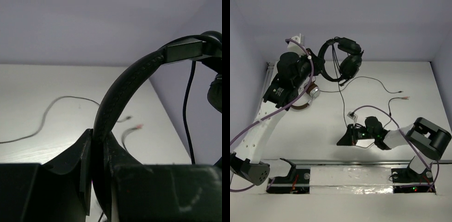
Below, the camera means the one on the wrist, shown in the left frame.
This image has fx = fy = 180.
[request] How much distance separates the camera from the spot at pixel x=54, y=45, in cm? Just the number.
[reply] 60.4
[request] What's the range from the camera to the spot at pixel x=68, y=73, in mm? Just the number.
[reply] 702
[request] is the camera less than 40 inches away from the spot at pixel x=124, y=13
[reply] Yes
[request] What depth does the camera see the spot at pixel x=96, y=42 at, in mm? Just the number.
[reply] 671
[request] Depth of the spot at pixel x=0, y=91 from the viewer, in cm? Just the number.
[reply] 53.2
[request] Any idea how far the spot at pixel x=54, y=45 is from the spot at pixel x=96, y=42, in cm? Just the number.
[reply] 15.4
